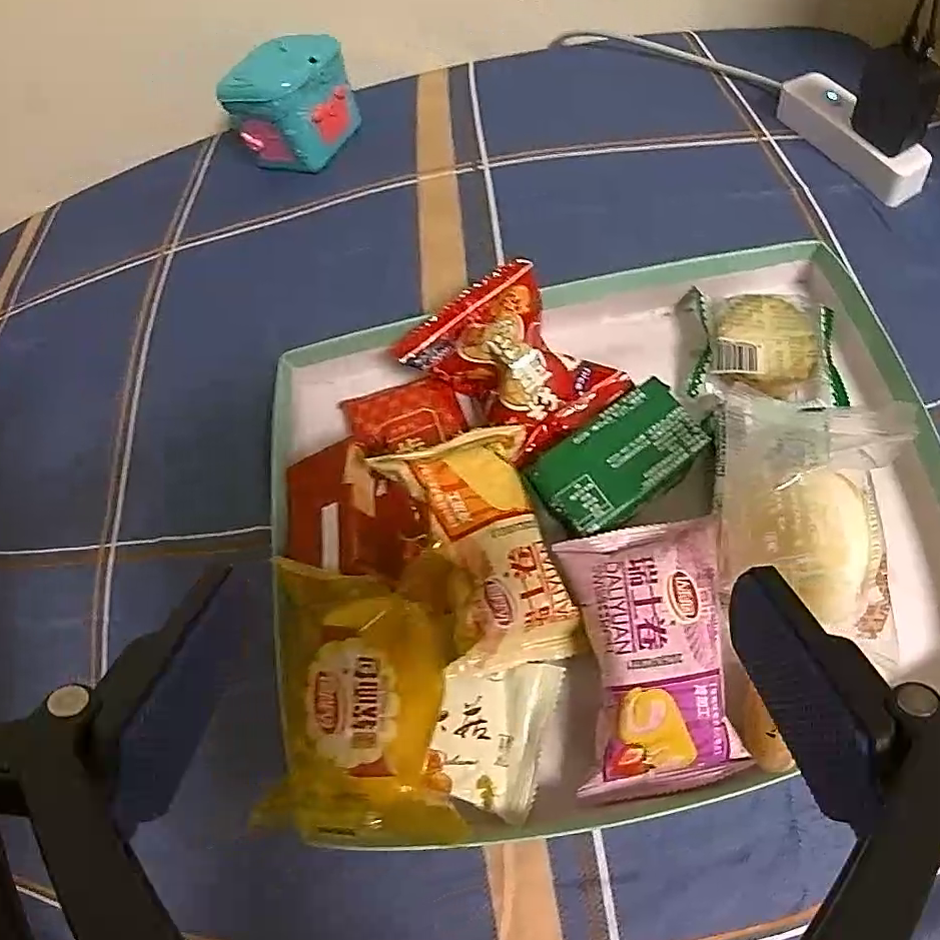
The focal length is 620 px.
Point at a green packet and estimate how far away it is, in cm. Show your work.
Position in the image: (642, 442)
Opposite edges: (551, 511), (686, 412)
Apparent size = √((686 - 551)² + (511 - 412)²) = 167 px
True size ≈ 7.0 cm
Depth = focal length · true size / apparent size = 620 · 7.0 / 167 = 26.0 cm
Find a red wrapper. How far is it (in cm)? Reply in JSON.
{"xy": [481, 343], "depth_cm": 26.0}
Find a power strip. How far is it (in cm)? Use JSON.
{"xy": [815, 104], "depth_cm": 34.3}
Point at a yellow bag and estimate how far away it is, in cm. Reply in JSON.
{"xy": [358, 651], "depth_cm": 17.9}
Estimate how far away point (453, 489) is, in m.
0.219
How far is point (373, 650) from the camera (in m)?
0.180
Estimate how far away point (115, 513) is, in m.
0.304
